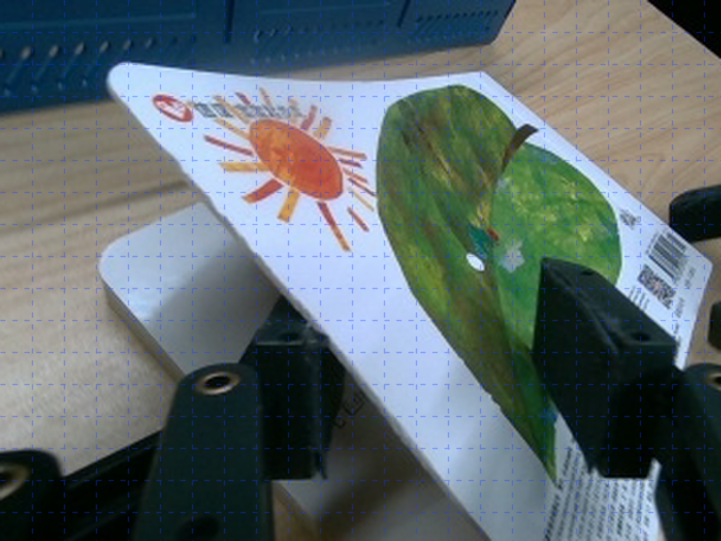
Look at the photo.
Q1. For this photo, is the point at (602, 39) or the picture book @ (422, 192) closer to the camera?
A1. picture book @ (422, 192)

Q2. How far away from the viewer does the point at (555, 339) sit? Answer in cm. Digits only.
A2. 8.7

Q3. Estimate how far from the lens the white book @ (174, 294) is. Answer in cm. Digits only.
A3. 12.3

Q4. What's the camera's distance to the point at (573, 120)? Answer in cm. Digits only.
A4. 25.3

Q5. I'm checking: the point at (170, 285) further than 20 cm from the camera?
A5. nope

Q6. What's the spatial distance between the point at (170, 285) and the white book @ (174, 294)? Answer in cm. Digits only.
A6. 0.3

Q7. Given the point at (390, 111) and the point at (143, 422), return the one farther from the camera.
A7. point at (390, 111)

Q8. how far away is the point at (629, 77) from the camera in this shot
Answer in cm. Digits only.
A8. 31.2

